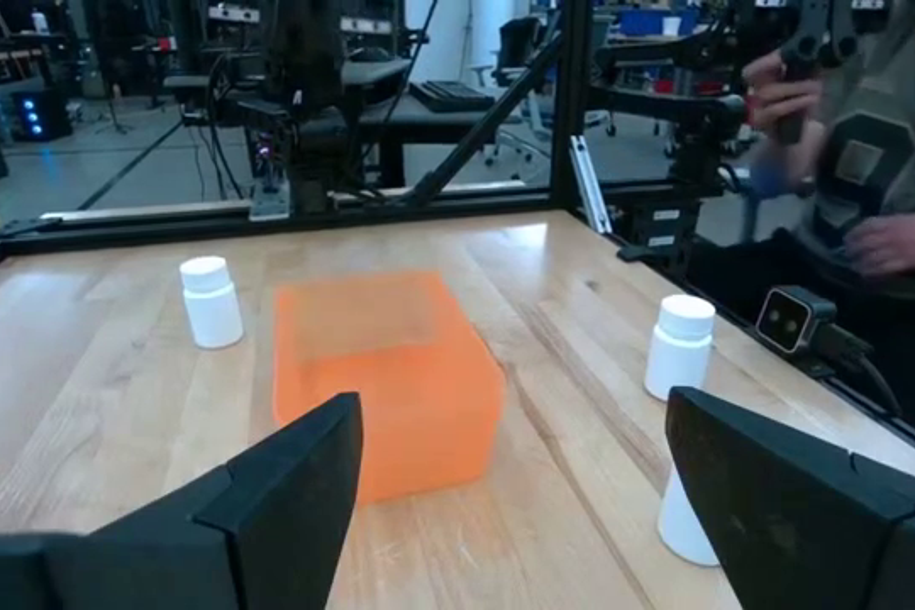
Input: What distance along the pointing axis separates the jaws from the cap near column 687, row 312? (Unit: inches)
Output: Still 10.0 in.
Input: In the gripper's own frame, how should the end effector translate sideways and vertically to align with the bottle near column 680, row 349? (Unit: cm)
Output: Move 14.2 cm right and 10.0 cm down.
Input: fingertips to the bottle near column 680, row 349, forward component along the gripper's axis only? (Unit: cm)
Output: It's 25.2 cm.
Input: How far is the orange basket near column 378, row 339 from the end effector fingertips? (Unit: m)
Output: Something like 0.347 m.
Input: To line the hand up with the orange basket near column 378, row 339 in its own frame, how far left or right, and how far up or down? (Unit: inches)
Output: Go 3.1 in left and 4.7 in down.
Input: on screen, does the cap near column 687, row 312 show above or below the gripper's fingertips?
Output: In the picture, the cap near column 687, row 312 is above the gripper's fingertips.
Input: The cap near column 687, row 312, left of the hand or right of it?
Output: For the cap near column 687, row 312, it's right.
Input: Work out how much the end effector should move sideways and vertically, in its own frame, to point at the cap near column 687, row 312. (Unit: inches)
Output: Move the gripper 5.6 in right and 2.9 in down.
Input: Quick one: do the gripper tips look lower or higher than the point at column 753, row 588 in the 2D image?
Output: The gripper tips are higher in the 2D image.
